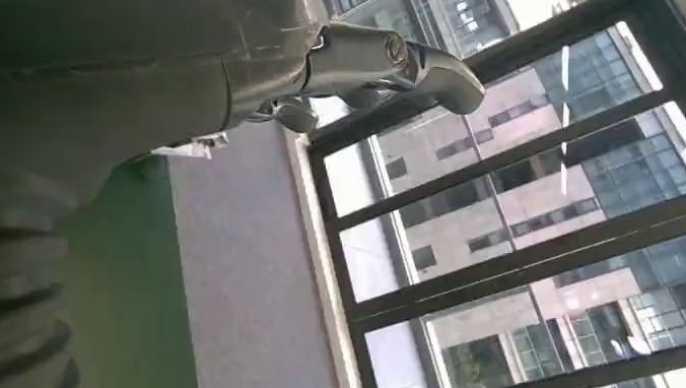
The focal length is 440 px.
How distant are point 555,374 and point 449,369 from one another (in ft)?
1.840

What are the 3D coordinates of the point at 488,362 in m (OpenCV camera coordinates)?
(0.802, 0.925, 2.306)

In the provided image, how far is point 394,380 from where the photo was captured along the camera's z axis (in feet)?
8.108

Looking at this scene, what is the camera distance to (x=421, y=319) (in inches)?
99.63

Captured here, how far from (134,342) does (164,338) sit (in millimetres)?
54

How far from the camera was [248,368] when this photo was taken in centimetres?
176.8

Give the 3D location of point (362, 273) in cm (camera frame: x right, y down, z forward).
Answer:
(12.5, 49.4, 266.9)

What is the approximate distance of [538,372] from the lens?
2171 mm

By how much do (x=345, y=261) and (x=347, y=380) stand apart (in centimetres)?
70.1

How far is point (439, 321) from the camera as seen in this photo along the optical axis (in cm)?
250.1

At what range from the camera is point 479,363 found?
7.637ft

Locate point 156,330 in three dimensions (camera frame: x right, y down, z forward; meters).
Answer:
(-0.260, 0.192, 0.611)

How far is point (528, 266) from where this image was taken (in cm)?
225.9

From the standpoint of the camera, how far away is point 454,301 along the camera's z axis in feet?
7.969

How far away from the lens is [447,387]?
2.362 meters
